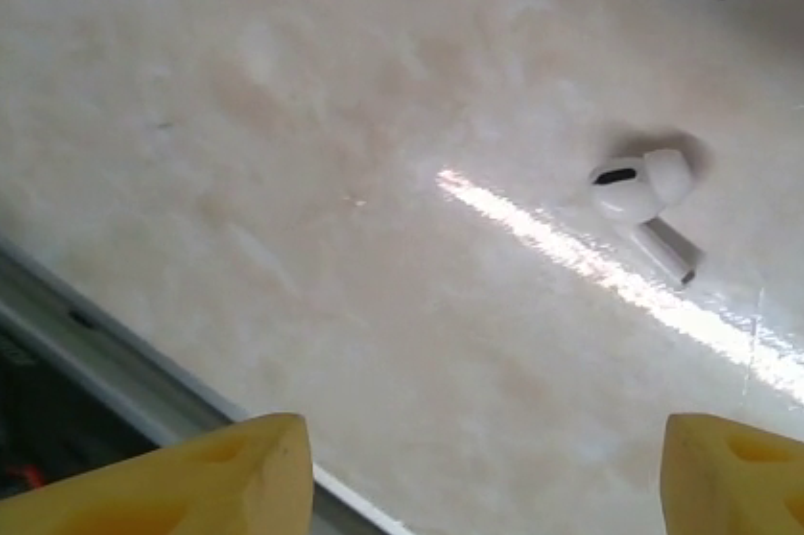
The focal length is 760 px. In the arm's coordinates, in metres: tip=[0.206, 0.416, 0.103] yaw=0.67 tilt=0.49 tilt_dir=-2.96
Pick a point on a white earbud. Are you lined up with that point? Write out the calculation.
White earbud: pixel (632, 186)
Going straight down, the gripper lands at: (650, 241)
Offset right in the picture ~ -0.002 m
Offset up in the picture ~ 0.015 m
Picture right, in the arm's axes = (cos(yaw), sin(yaw)) = (cos(0.67), sin(0.67)) = (0.784, 0.621)
Picture up, in the arm's axes = (-sin(yaw), cos(yaw)) = (-0.621, 0.784)
Move = offset right * picture right + offset up * picture up = -0.002 * (0.784, 0.621) + 0.015 * (-0.621, 0.784) = (-0.011, 0.011) m
New position = tip + move = (0.206, 0.416) + (-0.011, 0.011) = (0.195, 0.427) m
Length of the move = sqrt((-0.011)**2 + 0.011**2) = 0.016 m
Lined up (within 0.02 m)? 0.016 < 0.02, so yes
